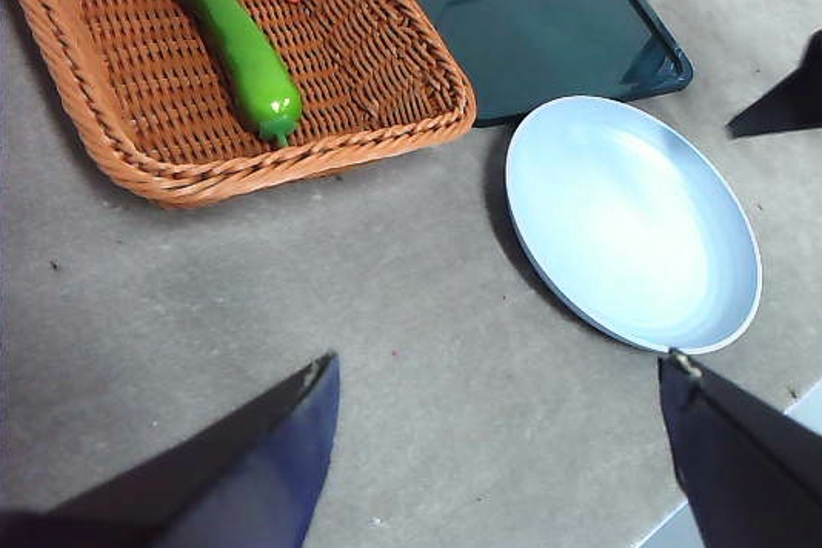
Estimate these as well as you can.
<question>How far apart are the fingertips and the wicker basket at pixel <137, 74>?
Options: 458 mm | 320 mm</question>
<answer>320 mm</answer>
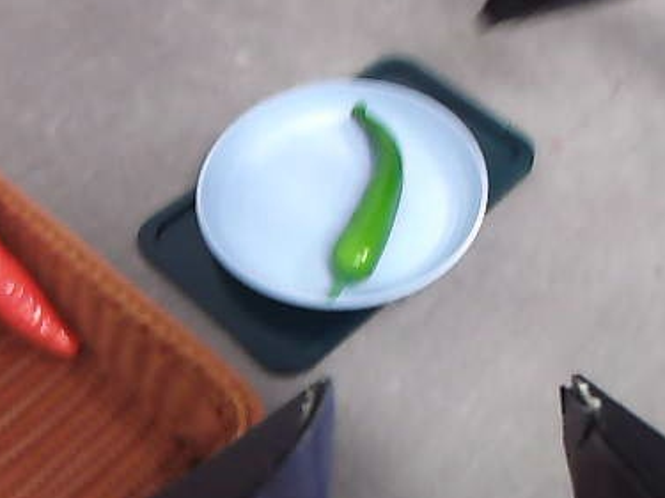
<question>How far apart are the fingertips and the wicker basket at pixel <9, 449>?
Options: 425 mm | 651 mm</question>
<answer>425 mm</answer>
